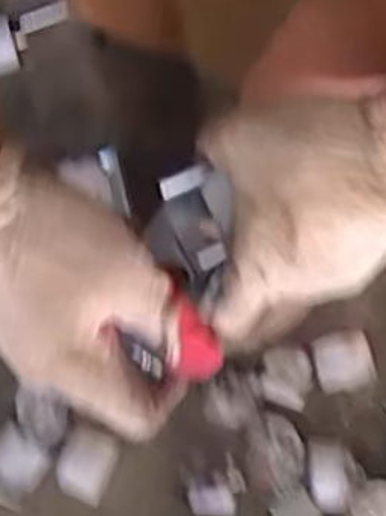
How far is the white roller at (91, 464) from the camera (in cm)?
52.8
